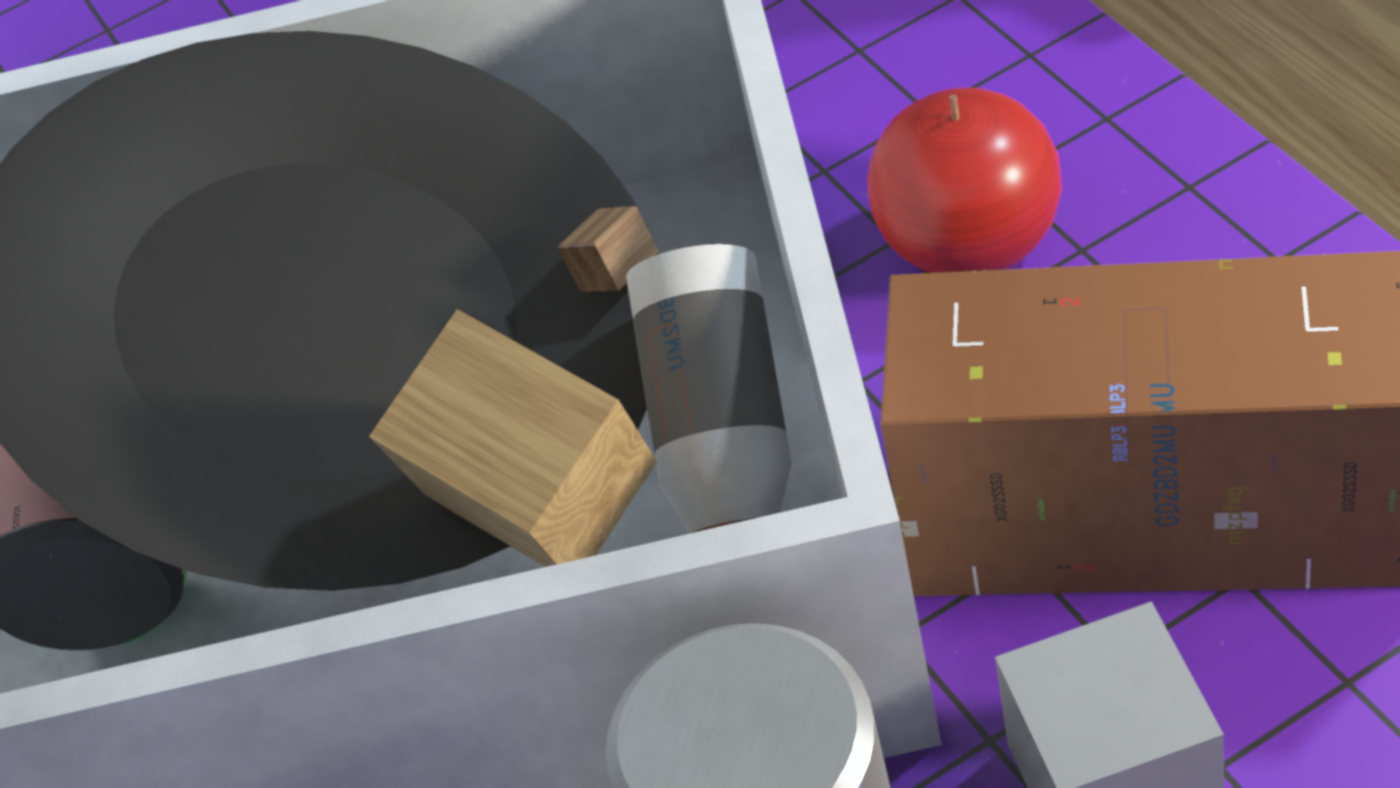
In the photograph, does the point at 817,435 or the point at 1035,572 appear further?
the point at 817,435

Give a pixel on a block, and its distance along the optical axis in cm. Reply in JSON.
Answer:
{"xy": [515, 444], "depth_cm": 64.8}

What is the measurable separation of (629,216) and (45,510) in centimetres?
21.1

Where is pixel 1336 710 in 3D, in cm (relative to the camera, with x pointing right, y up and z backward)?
(19.9, -9.9, -70.2)

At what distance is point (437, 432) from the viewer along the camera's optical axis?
654 millimetres

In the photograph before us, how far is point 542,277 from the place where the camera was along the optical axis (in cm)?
77.3

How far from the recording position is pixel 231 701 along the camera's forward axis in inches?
25.45

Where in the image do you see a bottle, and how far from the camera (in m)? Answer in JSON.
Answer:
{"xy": [710, 384], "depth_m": 0.704}

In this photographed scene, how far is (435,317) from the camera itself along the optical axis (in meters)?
0.761

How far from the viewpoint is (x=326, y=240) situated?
77.2 centimetres

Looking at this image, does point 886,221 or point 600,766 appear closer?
point 600,766

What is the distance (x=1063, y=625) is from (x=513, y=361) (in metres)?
0.212

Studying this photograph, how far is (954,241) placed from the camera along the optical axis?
2.651 feet

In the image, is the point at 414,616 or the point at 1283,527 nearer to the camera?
the point at 414,616

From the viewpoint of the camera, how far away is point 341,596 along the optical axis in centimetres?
79.9

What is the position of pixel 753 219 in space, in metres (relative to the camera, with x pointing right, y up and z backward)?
(0.021, 0.069, -0.885)

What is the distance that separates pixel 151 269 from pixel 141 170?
0.129ft

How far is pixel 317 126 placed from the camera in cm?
79.5

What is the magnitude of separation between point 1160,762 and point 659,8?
0.354 metres
